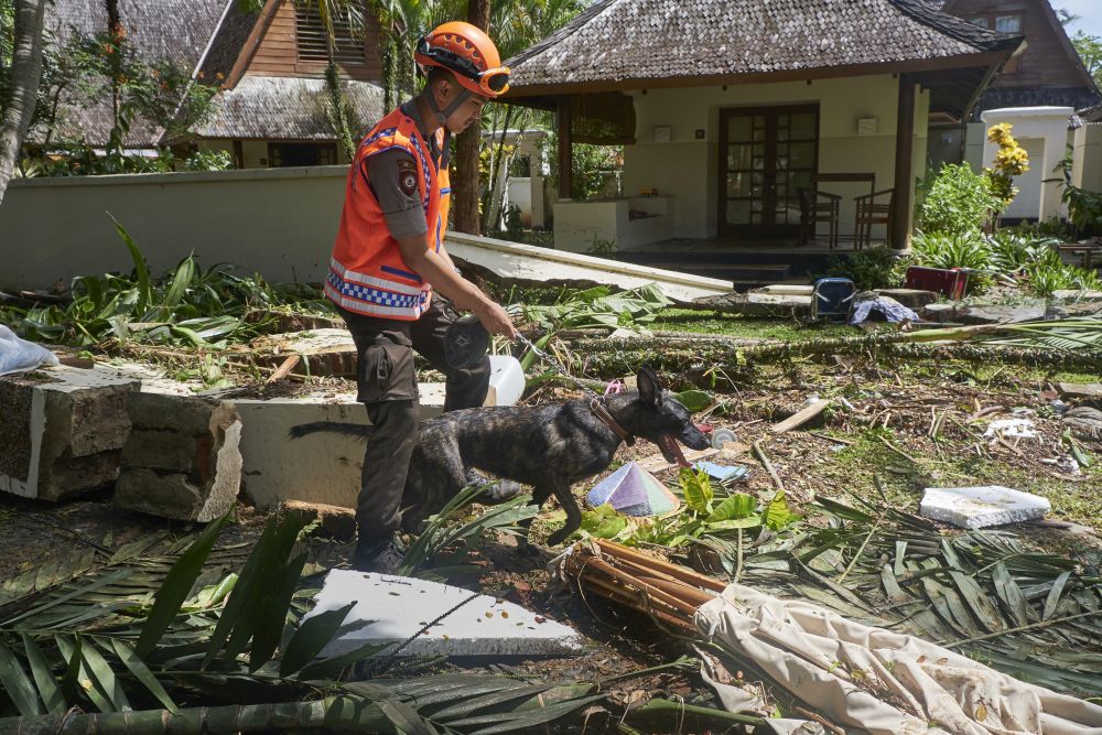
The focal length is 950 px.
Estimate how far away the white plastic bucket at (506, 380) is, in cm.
535.9
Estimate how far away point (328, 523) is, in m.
4.42
